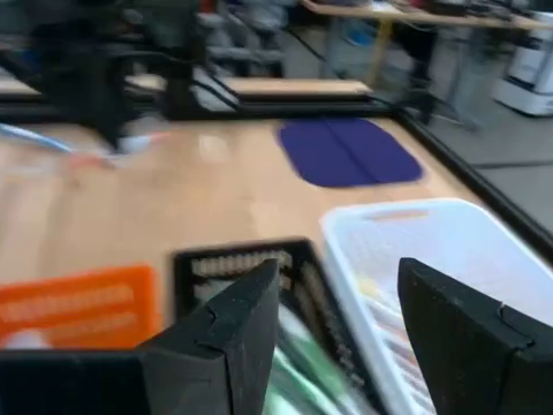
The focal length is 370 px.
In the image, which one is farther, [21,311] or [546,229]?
[546,229]

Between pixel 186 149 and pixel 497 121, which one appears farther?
pixel 497 121

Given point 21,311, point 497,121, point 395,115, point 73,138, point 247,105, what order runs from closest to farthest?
1. point 21,311
2. point 73,138
3. point 247,105
4. point 395,115
5. point 497,121

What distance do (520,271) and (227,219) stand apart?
0.27 m

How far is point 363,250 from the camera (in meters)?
0.31

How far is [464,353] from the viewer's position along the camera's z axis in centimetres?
6.8

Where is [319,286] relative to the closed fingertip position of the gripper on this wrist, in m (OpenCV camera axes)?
(0.014, 0.040, 0.166)

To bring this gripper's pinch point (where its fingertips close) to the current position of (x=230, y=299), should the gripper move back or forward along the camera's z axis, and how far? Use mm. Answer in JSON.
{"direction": "back", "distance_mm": 31}

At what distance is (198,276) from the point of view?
29.4 cm

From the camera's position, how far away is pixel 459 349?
0.07 m

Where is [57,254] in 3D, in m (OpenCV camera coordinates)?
(-0.196, 0.042, 0.344)

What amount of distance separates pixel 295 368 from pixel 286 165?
311mm

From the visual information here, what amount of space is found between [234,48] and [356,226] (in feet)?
6.56

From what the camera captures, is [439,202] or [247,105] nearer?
[439,202]

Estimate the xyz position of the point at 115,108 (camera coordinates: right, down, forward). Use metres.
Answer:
(-0.125, -0.077, 0.299)

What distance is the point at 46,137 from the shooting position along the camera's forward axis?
0.50m

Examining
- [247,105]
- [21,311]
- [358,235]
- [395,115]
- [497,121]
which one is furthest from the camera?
[497,121]

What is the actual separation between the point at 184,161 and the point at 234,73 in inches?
71.68

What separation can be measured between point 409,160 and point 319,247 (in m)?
0.24

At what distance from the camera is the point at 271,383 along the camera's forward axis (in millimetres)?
215

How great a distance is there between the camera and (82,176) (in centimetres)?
43.9

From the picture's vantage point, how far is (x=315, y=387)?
212 mm

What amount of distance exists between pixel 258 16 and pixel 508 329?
2.17m

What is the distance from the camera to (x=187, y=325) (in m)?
0.07

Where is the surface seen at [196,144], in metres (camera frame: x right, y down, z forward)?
(-0.109, -0.086, 0.519)

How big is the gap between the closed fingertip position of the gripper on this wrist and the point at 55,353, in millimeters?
82

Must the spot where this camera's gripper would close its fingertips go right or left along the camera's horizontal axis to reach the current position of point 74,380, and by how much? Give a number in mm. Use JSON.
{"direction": "left", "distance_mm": 37}
